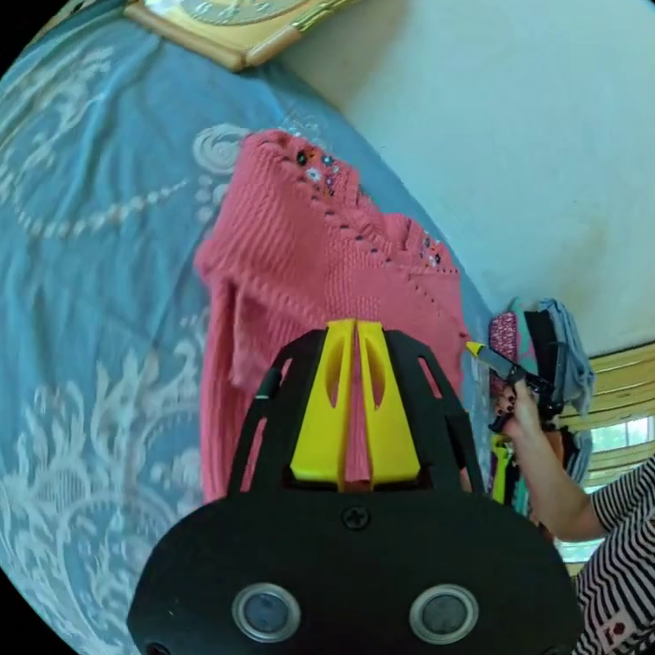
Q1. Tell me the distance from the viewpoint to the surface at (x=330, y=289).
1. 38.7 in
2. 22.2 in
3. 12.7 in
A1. 3

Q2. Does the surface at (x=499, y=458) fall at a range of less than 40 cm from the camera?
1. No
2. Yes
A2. 1

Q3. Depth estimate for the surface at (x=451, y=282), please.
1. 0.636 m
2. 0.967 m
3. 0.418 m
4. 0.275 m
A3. 1

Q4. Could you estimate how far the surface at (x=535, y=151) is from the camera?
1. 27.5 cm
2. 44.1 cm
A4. 2

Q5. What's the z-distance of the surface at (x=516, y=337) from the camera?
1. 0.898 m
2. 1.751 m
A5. 1

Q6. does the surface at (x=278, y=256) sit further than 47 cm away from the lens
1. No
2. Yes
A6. 1

